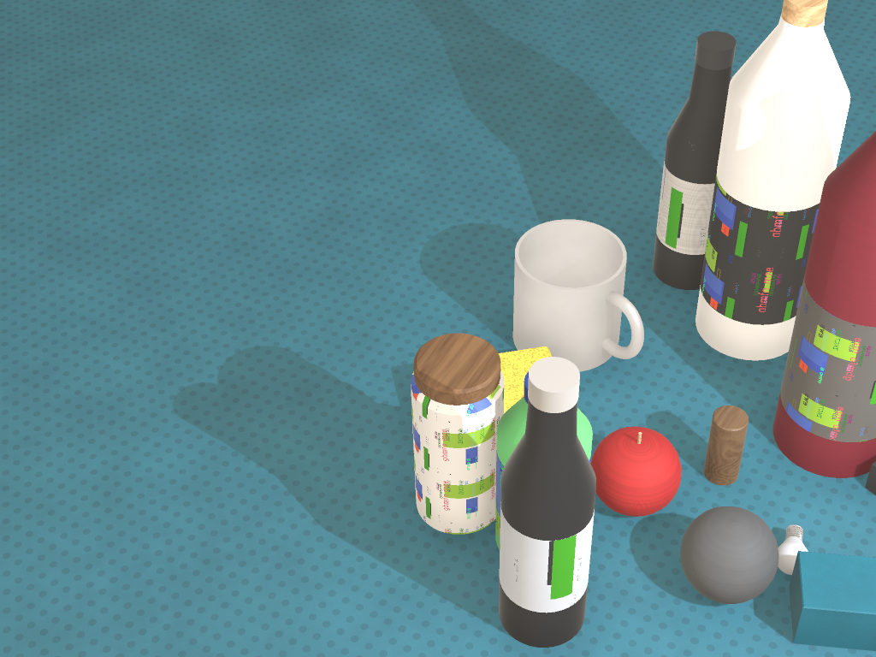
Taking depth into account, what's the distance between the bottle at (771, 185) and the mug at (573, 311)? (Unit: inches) 7
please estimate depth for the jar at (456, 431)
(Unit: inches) 37
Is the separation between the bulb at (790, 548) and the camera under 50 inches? Yes.
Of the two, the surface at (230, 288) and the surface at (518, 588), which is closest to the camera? surface at (518, 588)
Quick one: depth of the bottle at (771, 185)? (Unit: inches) 40
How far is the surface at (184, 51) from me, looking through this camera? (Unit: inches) 60
